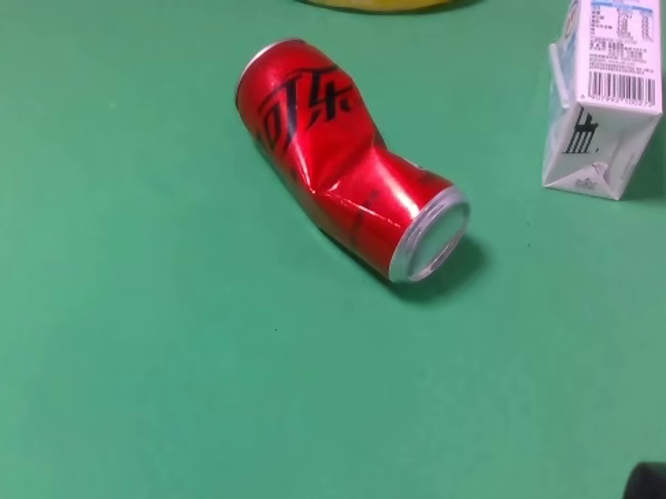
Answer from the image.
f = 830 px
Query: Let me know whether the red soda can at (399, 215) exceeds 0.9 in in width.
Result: yes
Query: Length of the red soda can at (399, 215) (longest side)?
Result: 5.9 in
